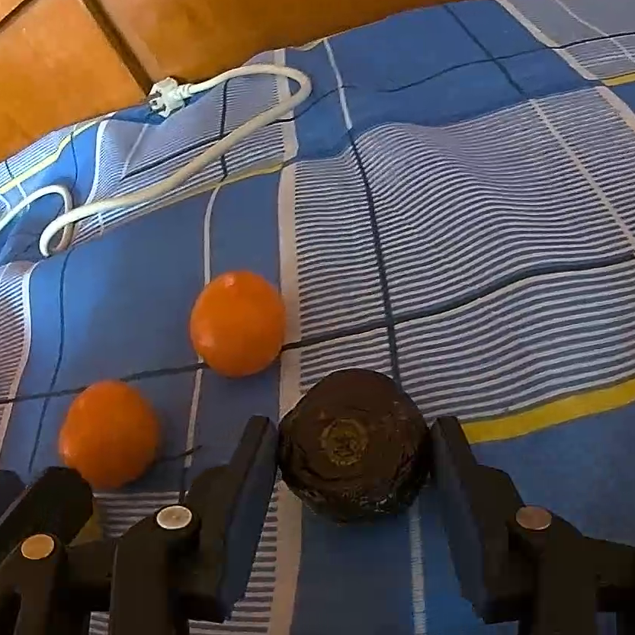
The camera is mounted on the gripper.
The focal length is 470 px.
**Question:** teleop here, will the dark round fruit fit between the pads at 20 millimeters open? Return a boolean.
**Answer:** False

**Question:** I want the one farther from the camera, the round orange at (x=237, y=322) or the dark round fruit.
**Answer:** The round orange

